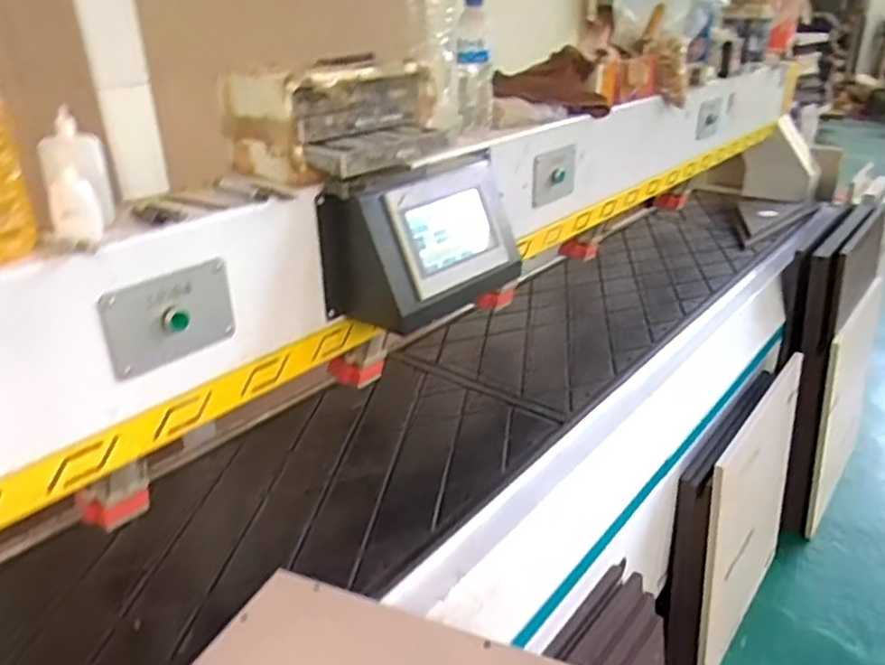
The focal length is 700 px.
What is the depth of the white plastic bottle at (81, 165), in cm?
71.7
